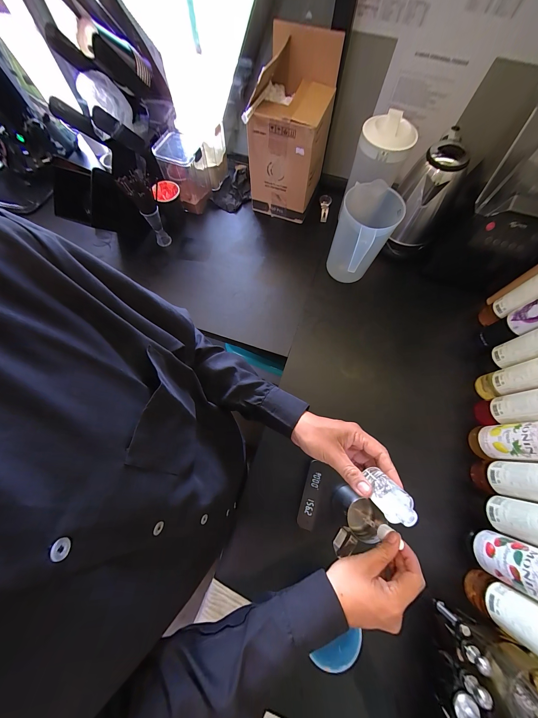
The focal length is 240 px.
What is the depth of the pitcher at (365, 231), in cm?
61.4
